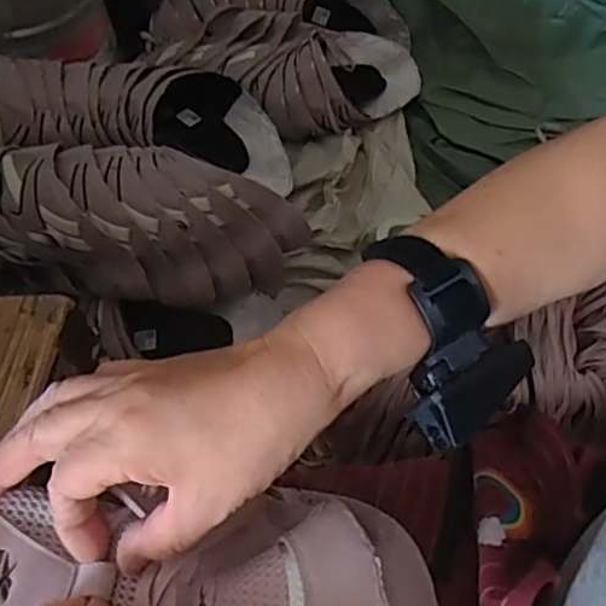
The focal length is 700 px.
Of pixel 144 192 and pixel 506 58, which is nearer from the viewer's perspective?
pixel 144 192

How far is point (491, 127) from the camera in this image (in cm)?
109.9

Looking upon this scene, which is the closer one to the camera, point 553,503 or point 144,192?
point 553,503

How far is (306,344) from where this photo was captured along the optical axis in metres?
0.30

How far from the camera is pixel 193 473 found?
0.959ft

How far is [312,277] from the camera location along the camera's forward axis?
933 millimetres

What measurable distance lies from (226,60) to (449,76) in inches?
14.68

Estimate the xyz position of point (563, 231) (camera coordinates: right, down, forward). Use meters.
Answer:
(0.131, -0.036, 0.342)

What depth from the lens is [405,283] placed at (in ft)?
1.05

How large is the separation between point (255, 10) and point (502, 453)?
2.844 feet

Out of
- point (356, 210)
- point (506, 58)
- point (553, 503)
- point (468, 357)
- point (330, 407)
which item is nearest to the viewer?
point (330, 407)

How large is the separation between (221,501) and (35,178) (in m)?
0.53

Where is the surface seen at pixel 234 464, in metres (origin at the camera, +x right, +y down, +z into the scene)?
(-0.028, 0.066, 0.291)

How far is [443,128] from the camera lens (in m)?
1.09

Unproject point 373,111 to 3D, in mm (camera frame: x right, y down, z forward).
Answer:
(119, -323, 1154)

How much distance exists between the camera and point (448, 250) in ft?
1.08

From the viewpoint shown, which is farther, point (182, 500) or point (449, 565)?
point (449, 565)

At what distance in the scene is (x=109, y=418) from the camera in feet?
0.97

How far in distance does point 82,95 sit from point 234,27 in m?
0.30

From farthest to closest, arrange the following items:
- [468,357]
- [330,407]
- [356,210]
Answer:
1. [356,210]
2. [468,357]
3. [330,407]

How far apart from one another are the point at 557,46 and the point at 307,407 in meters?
1.06

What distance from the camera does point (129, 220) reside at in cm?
75.3

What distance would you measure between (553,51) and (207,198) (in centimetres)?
71.6
